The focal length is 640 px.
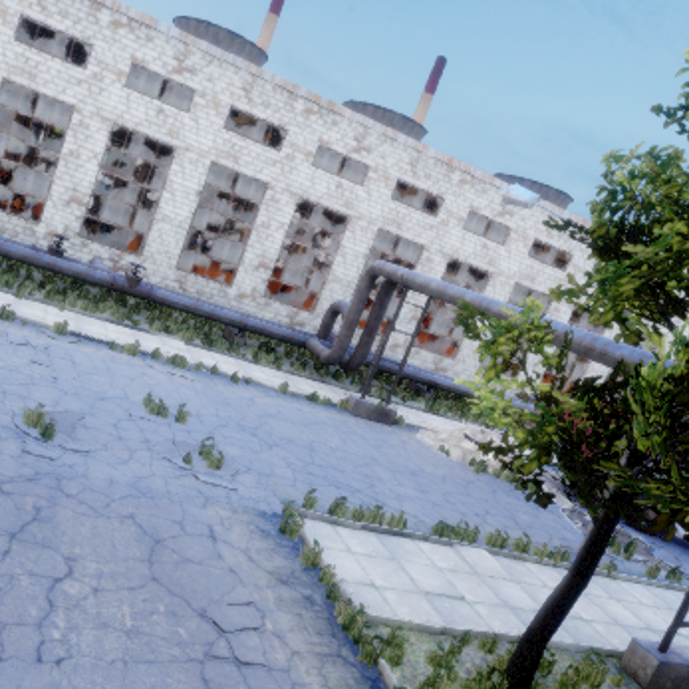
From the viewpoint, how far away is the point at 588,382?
7416 mm

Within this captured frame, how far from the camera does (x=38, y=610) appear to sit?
7084mm

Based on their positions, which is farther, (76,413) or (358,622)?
(76,413)

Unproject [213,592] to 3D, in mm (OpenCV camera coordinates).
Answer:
(-1903, 3531, 8931)

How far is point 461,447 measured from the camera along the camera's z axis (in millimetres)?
22609

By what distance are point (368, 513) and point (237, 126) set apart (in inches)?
1348

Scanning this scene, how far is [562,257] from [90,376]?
4349cm

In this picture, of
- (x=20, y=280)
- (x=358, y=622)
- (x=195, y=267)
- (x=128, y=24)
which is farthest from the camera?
(x=195, y=267)

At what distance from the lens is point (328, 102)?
95.2 ft

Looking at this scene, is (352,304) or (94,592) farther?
(352,304)

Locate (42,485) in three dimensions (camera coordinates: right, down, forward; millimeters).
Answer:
(-4862, 2258, 9675)

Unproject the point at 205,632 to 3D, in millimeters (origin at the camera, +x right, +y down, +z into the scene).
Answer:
(-1816, 3691, 8038)

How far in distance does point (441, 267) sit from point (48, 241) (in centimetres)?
1951

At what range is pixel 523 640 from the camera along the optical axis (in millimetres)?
9276

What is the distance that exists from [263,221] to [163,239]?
4.74 metres

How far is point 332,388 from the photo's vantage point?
83.8 ft

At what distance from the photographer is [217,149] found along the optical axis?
91.1ft

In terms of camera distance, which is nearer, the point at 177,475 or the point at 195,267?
the point at 177,475

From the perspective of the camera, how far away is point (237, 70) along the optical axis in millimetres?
27183

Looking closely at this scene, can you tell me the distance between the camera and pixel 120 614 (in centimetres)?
764

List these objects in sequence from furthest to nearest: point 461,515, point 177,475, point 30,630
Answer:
point 461,515 → point 177,475 → point 30,630

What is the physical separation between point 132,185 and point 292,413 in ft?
101

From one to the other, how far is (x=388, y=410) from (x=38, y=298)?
12685mm
